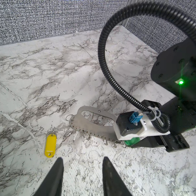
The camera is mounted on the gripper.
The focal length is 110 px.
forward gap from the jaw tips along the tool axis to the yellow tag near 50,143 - 12.5 cm.
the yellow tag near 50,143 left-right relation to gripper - Left.
